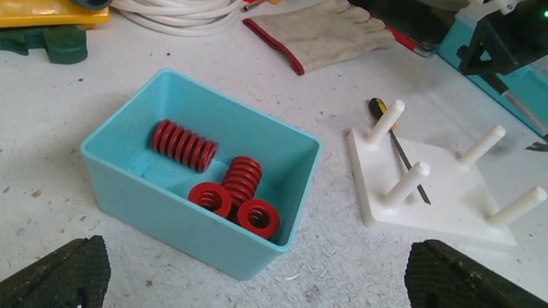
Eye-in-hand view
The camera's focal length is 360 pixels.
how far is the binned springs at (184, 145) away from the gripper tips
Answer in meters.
0.217

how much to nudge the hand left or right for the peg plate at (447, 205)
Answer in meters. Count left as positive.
-0.189

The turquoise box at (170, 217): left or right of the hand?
left

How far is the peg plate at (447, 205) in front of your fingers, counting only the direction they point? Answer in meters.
0.228

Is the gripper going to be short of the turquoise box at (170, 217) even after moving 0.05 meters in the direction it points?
Yes

